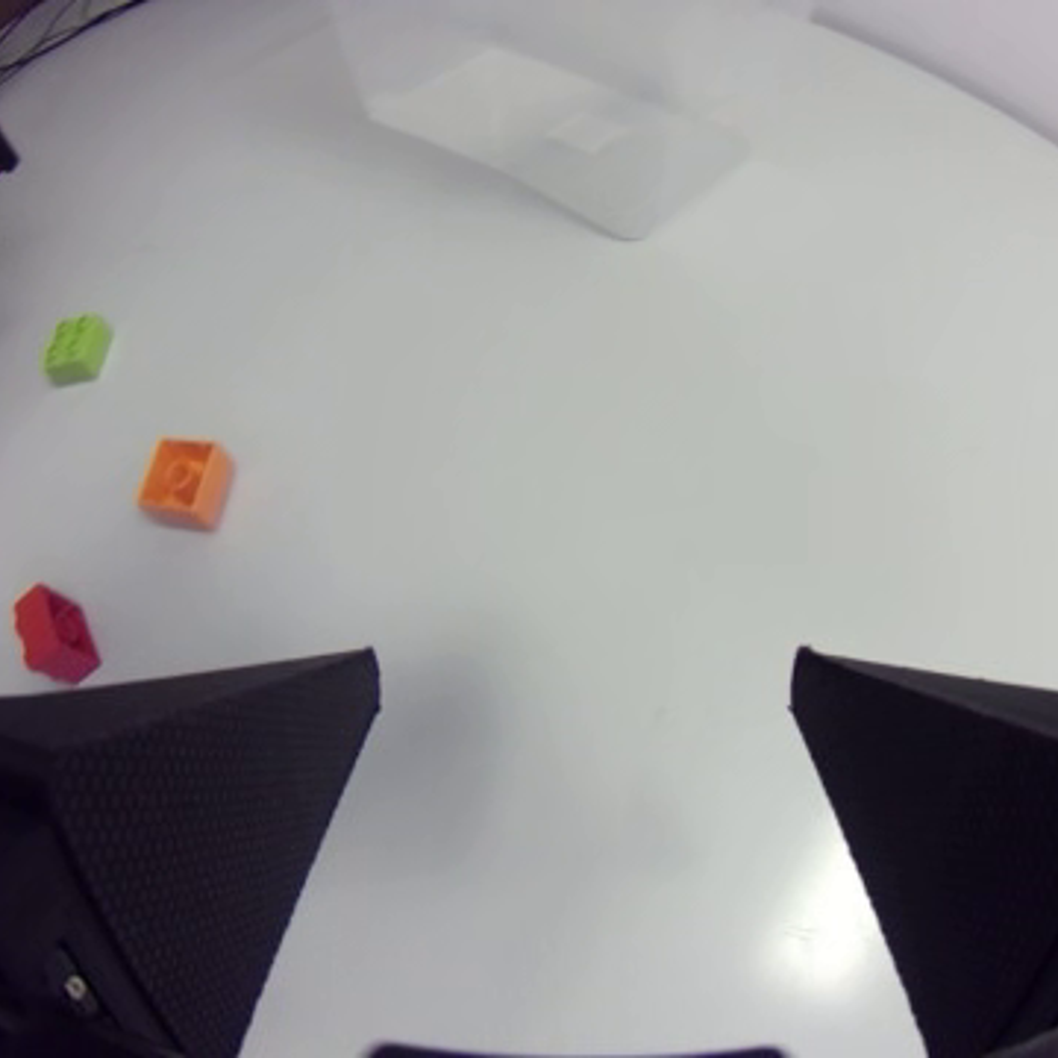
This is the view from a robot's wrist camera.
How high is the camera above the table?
Roughly 9.3 inches

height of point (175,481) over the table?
Roughly 0.6 inches

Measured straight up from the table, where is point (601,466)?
Roughly 0.0 inches

